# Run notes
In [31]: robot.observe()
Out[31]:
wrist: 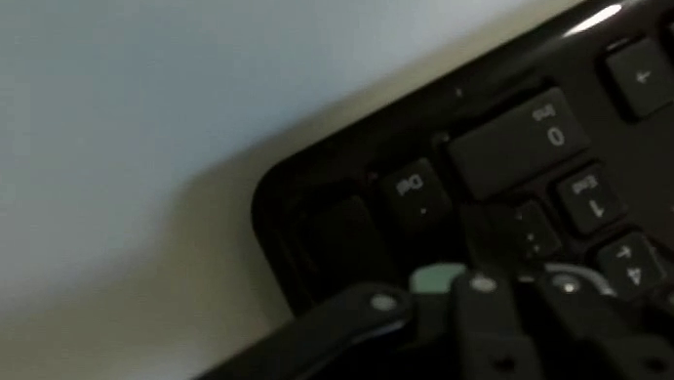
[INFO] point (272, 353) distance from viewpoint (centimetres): 11
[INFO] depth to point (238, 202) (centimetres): 19
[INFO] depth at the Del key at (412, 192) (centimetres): 17
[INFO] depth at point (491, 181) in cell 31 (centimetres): 17
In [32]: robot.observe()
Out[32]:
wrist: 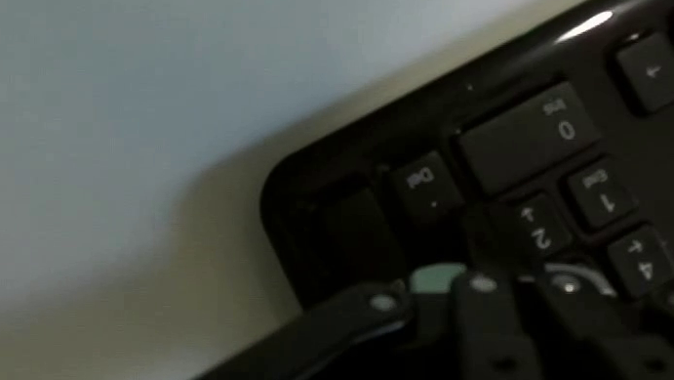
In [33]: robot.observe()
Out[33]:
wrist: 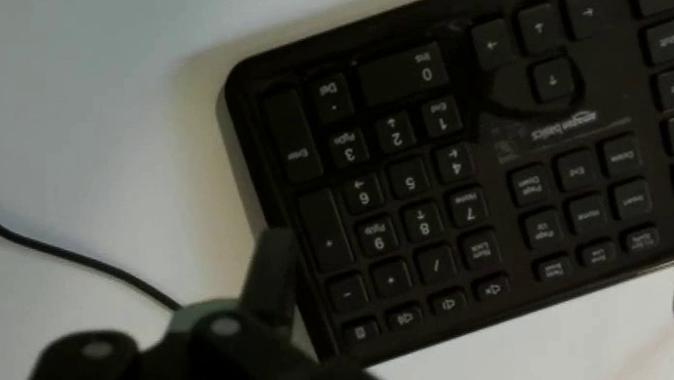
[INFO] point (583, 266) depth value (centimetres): 29
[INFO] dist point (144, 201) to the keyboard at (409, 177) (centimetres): 11
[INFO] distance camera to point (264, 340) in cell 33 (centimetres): 11
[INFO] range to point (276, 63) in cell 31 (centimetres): 19
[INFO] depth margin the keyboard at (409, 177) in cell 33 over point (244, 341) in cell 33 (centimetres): 17
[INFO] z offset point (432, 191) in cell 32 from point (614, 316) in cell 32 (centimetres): 5
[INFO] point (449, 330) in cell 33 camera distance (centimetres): 30
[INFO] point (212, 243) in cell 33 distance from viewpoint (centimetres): 31
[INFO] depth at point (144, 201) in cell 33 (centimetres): 30
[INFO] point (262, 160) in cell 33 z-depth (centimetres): 28
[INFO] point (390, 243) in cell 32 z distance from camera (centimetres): 17
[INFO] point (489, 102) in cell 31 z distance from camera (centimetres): 18
